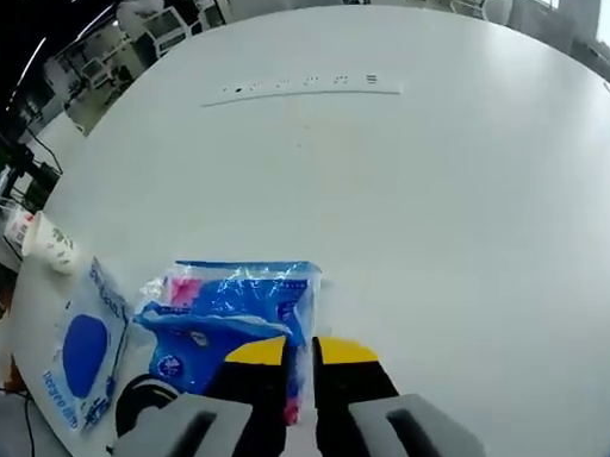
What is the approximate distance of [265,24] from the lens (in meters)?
0.551

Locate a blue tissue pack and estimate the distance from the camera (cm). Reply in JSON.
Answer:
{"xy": [230, 318], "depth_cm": 13.7}

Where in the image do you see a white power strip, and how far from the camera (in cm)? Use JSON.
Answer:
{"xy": [306, 85], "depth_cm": 30.7}

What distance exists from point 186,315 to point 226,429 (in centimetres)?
11.4

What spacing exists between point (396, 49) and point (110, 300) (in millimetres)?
539

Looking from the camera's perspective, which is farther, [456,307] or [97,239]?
[97,239]

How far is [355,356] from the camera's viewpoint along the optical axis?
0.085 metres

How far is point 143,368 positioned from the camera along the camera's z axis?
160mm

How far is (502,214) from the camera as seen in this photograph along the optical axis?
6.72 inches

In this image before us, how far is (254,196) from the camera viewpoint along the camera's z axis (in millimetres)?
226

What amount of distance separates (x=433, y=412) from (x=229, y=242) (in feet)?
0.628

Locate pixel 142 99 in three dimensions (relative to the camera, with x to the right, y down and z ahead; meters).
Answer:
(-0.384, -0.308, 0.447)

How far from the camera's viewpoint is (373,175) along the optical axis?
0.213 metres

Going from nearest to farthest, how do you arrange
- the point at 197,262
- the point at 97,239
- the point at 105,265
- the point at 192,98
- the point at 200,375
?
1. the point at 200,375
2. the point at 197,262
3. the point at 105,265
4. the point at 97,239
5. the point at 192,98

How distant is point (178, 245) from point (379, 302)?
7.16 inches

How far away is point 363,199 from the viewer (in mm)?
203

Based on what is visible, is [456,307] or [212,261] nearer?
[456,307]

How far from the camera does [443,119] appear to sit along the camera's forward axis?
235 mm

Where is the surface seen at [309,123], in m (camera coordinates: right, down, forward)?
(0.005, -0.117, 0.263)
